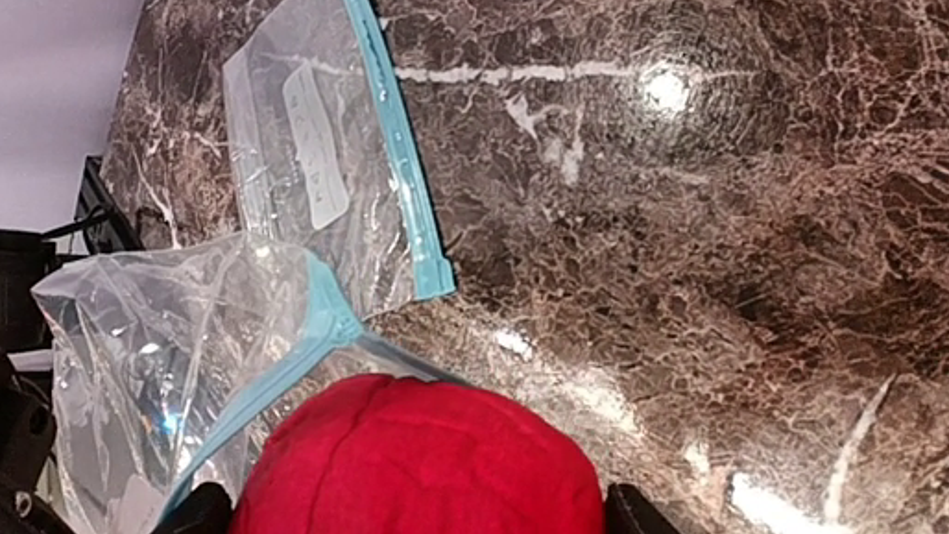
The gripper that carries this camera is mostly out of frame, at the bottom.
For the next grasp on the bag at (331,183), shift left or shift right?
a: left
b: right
a
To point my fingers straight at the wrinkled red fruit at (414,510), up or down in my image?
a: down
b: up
b
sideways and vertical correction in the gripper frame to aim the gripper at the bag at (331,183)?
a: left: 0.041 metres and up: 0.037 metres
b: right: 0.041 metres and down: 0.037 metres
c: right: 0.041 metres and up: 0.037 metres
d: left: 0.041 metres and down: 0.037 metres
d
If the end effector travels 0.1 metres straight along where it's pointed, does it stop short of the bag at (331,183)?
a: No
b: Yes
b
